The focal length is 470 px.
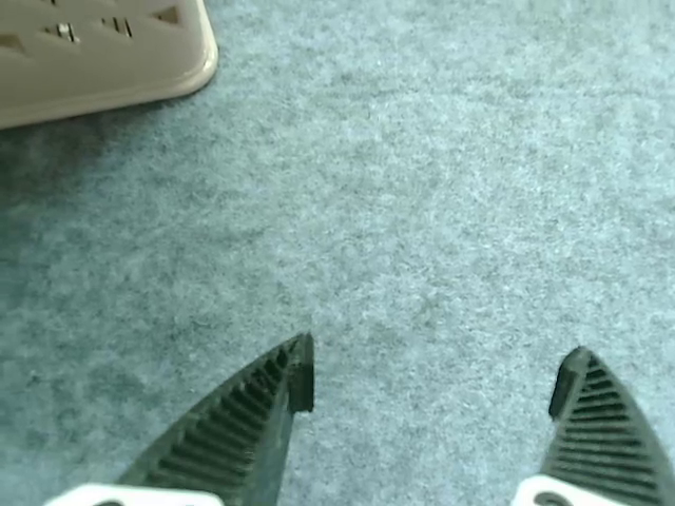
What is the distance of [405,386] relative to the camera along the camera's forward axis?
16.1 centimetres

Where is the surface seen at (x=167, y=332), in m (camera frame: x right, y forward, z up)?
(-0.061, 0.157, -0.026)

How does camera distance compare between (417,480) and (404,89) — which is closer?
(417,480)

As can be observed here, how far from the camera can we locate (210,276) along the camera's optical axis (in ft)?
0.539

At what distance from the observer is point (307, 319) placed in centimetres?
16.4

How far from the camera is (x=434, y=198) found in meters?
0.179

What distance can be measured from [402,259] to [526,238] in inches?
1.92

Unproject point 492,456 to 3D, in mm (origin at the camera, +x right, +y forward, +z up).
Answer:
(46, 157, -67)

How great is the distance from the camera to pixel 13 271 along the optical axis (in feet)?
0.501

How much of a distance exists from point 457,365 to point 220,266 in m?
0.089

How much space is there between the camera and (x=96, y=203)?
16.5 cm

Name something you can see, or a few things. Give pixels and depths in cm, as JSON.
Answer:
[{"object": "basket", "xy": [104, 53], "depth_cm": 16.2}]

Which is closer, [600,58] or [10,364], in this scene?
[10,364]

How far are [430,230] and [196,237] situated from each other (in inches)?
3.31

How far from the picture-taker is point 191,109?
0.597 feet

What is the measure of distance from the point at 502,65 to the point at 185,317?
16.1 cm

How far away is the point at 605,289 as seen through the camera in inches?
6.98
